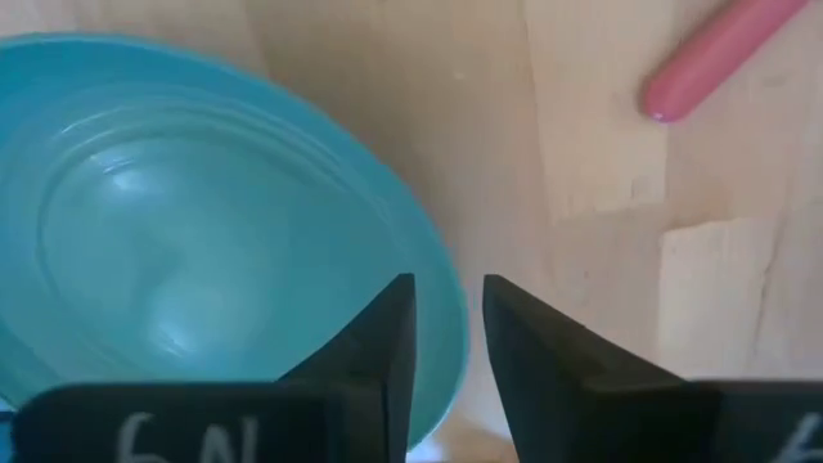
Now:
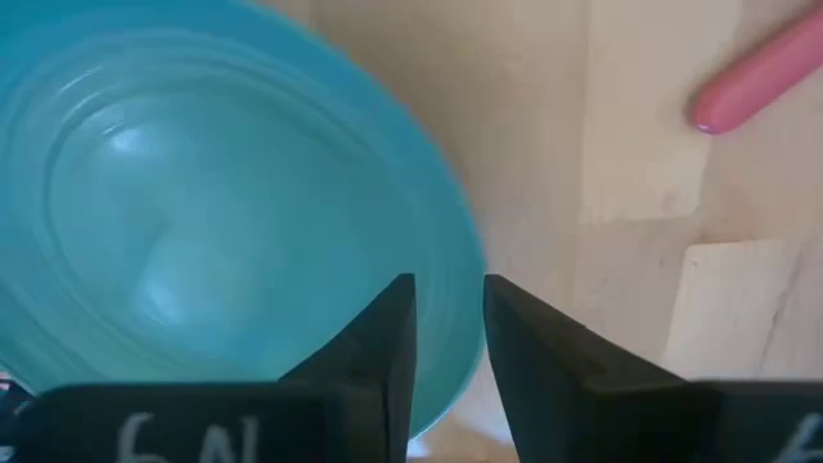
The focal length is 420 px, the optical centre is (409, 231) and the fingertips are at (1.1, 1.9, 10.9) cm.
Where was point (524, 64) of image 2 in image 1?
[469, 72]
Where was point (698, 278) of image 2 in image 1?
[678, 263]
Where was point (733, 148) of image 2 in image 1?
[693, 132]
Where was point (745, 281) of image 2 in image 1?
[726, 261]
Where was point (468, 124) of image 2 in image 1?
[426, 136]
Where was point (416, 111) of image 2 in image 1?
[373, 130]
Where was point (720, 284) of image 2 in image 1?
[702, 267]
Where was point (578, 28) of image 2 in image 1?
[517, 33]
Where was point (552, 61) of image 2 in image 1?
[497, 67]
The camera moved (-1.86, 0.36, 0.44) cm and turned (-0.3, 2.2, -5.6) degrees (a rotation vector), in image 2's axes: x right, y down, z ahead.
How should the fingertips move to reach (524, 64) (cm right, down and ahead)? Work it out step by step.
Same point in image 1: (469, 72)
Lens distortion: small
Corrected for the turn = (469, 72) rotated by (0.3, -2.2, 5.6) degrees = (468, 76)
Disparity in x = 468 − 524 = -56 px
Pixels from centre = 468 − 409 = 59 px
Depth = (focal length × move right − pixels from centre × move ahead) ÷ disparity = (420 × (-1.86) − 59 × 0.44) ÷ (-56) = (-781.2 − 25.96) ÷ (-56) = -807.16 ÷ (-56) = 14.4 cm
Right of the camera = (x − centre x) × depth ÷ focal length = (524 − 409) × 14.4 ÷ 420 = 3.9 cm
Down from the camera = (y − centre y) × depth ÷ focal length = (64 − 231) × 14.4 ÷ 420 = -5.7 cm
Offset = (right, down, depth) − fingertips = (3.9, -5.7, 14.4) − (1.1, 1.9, 10.9) = (2.8, -7.6, 3.5) cm
If I closed now, would that point be between the fingertips? no
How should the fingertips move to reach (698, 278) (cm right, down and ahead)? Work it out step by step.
Same point in image 1: (678, 263)
Lens distortion: small
Corrected for the turn = (678, 263) rotated by (0.3, -2.2, 5.6) degrees = (652, 285)
Disparity in x = 652 − 698 = -46 px
Pixels from centre = 652 − 409 = 243 px
Depth = (focal length × move right − pixels from centre × move ahead) ÷ disparity = (420 × (-1.86) − 243 × 0.44) ÷ (-46) = (-781.2 − 106.92) ÷ (-46) = -888.12 ÷ (-46) = 19.3 cm
Right of the camera ≈ 13.5 cm
Down from the camera ≈ 2.2 cm
Offset = (right, down, depth) − fingertips = (13.5, 2.2, 19.3) − (1.1, 1.9, 10.9) = (12.4, 0.3, 8.4) cm
If I closed now, would that point be between the fingertips? no
